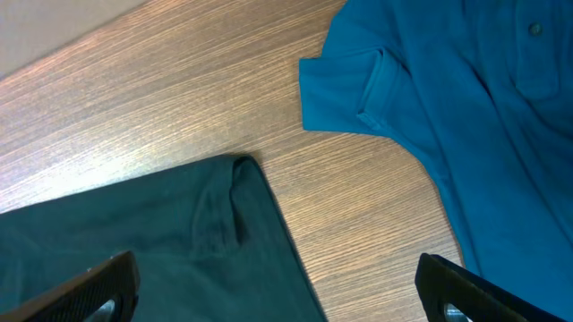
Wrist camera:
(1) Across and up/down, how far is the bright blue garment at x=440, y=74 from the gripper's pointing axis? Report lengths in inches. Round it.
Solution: right by 6 in / up by 1 in
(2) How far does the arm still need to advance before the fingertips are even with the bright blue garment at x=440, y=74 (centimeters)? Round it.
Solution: 24 cm
